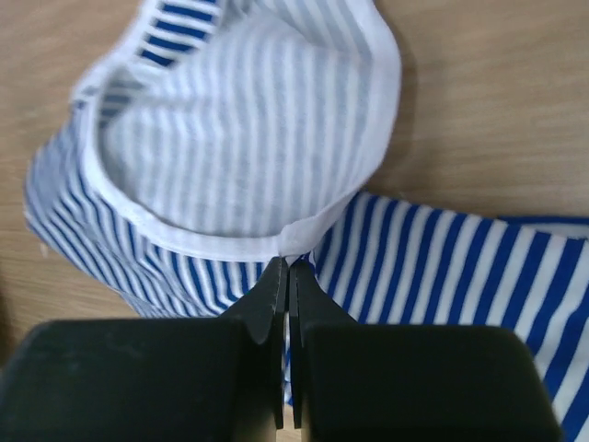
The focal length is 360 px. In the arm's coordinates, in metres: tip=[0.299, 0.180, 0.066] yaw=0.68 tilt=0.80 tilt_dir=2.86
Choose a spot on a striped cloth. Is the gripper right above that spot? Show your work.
Striped cloth: at (396, 261)
Spot straight below the gripper: (322, 244)
Offset right in the picture: about 0.036 m
Offset up in the picture: about -0.003 m
Picture right, in the arm's axes = (cos(yaw), sin(yaw)) = (cos(0.68), sin(0.68)) = (0.778, 0.629)
Picture up, in the arm's axes = (-sin(yaw), cos(yaw)) = (-0.629, 0.778)
Move = offset right * picture right + offset up * picture up = 0.036 * (0.778, 0.629) + (-0.003) * (-0.629, 0.778) = (0.030, 0.020) m
Target = tip + move = (0.299, 0.180) + (0.030, 0.020) = (0.329, 0.200) m
Distance to move = sqrt(0.030^2 + 0.020^2) = 0.036 m
Lined up (within 0.02 m)? 0.036 >= 0.02, so no
